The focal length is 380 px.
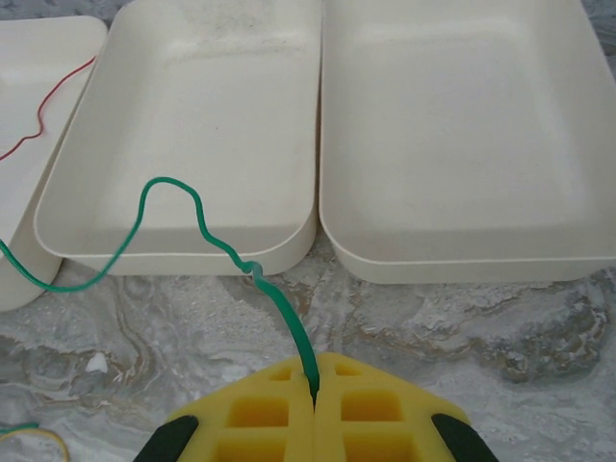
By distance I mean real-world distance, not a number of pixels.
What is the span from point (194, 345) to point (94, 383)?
0.10 metres

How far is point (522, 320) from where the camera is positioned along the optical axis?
0.32 meters

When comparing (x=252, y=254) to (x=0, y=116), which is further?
(x=0, y=116)

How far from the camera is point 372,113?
42.8 centimetres

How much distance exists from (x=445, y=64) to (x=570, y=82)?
13.6 centimetres

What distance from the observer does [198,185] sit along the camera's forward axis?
41.7 centimetres

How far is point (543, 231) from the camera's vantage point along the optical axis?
34.6 cm

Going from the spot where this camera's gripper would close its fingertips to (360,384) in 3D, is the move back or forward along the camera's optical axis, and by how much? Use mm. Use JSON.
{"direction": "back", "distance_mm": 19}

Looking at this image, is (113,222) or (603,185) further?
(113,222)

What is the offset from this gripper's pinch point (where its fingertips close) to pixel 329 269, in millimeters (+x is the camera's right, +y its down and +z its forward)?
(18, 1, 265)

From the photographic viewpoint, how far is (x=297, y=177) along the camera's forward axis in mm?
403

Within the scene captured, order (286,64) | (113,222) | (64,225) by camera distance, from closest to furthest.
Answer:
(64,225) < (113,222) < (286,64)

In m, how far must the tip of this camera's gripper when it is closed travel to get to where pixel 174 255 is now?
0.23

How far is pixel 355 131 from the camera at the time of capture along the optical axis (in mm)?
417

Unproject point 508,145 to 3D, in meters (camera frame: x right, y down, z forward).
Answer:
(0.209, -0.090, 0.391)

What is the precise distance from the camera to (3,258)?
32.0cm

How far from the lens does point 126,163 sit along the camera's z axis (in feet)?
1.45

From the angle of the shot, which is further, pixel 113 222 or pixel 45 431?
pixel 113 222

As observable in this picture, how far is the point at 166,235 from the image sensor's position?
15.49 inches

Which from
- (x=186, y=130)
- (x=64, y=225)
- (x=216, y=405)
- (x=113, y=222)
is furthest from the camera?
(x=186, y=130)

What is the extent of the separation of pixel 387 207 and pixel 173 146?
261 millimetres

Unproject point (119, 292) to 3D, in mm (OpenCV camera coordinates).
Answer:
(-191, 61, 376)

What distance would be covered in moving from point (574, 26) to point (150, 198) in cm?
46.9

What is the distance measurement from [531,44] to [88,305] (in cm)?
56.9

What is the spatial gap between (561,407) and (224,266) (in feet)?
0.95

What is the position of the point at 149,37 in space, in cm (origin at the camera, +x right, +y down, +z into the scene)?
(-21.1, -25.7, 49.1)

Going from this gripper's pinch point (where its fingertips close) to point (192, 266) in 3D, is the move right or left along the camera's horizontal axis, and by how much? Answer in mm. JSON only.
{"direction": "left", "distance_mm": 103}
